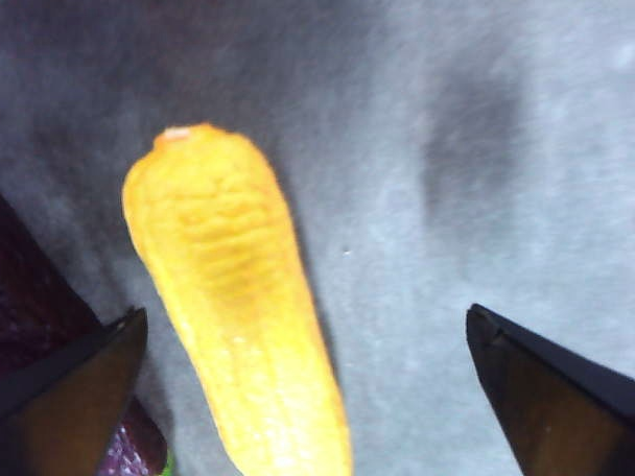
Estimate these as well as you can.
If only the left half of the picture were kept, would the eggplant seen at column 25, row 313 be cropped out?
no

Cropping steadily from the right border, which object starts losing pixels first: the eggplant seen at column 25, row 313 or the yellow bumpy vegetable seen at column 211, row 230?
the yellow bumpy vegetable

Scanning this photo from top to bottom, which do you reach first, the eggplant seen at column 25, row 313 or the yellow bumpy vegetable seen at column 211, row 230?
the yellow bumpy vegetable

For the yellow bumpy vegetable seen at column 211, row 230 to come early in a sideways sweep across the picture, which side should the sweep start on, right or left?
left

